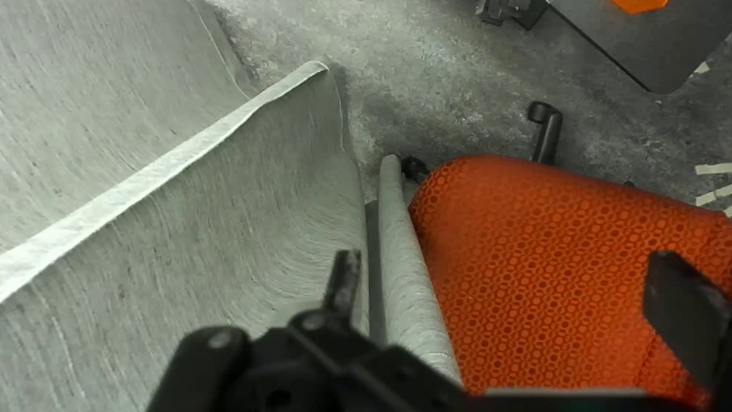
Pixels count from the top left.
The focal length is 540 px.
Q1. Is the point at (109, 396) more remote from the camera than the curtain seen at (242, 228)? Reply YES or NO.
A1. NO.

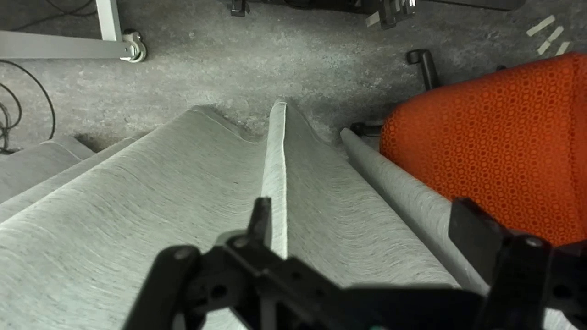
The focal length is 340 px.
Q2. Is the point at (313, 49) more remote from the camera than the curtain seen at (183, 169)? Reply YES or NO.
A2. YES.

